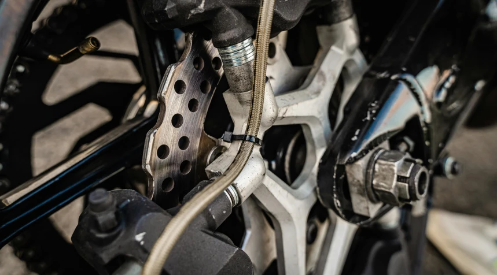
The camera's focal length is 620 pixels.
1. What is the maximum extent of the brass fitting at (76, 51)?
0.038 m
2. Ignore everything else; how wide is the black cable tie at (240, 137)?
0.004 m
3. What's the biggest dimension of the black cable tie at (240, 137)?
0.027 m
4. Report the depth value at the brake rotor at (182, 122).
0.416 m
